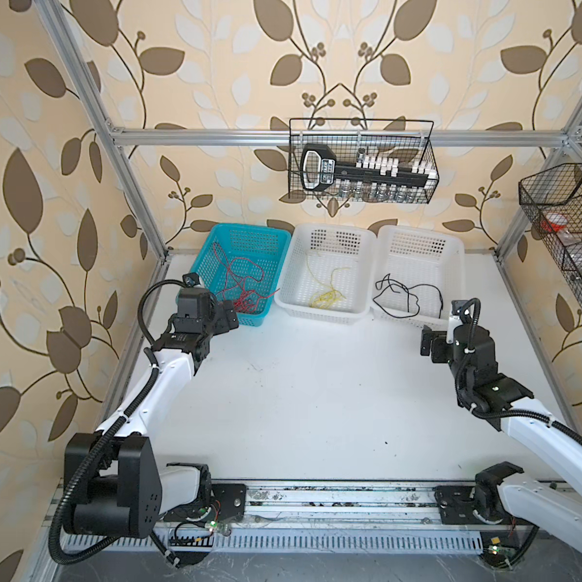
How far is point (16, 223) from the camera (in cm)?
66.7
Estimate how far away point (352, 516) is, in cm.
74.2
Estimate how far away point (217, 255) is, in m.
1.164
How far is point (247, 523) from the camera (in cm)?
72.9
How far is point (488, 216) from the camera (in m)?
1.138
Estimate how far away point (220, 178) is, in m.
1.046
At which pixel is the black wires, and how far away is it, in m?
(409, 288), 1.103 m
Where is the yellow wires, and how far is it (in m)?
(330, 297), 1.084 m
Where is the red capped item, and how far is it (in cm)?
(553, 222), 82.0 cm
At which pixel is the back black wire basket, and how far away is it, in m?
(356, 159), 0.820 m
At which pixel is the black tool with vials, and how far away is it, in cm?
(373, 177), 83.8 cm
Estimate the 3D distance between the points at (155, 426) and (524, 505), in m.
0.595
